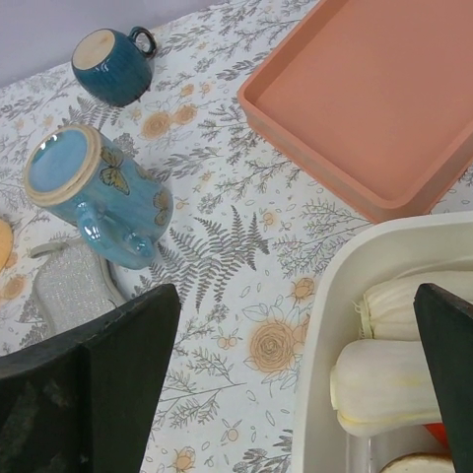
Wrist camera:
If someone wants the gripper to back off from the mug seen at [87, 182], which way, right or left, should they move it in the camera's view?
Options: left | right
right

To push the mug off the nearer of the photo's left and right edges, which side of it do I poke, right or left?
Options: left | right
right

